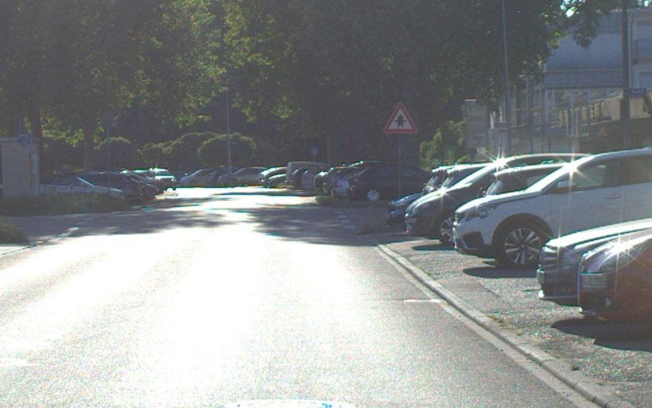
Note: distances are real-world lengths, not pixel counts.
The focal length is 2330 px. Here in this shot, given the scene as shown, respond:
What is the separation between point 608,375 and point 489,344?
4.43 metres

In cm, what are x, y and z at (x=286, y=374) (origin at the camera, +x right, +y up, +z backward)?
(-31, -133, -1823)

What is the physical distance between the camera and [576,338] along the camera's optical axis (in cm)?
2180

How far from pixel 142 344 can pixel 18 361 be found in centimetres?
173

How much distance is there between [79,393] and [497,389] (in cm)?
307

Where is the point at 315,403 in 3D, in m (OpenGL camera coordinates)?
(-0.07, -1.36, -16.00)

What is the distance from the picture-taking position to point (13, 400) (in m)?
16.0

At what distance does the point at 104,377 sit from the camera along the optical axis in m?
17.8

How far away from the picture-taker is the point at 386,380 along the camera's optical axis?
17831 millimetres

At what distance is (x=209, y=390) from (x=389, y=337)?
6.04 meters

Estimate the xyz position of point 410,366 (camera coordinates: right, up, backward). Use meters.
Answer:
(0.69, -1.32, -19.07)

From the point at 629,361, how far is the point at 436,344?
125 inches

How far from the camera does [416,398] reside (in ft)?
53.7

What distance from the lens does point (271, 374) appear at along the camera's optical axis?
18133 mm

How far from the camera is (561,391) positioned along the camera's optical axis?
56.3ft

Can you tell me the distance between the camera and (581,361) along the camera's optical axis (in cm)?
1931

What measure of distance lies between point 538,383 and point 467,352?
10.3 feet

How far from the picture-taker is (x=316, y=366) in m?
19.0
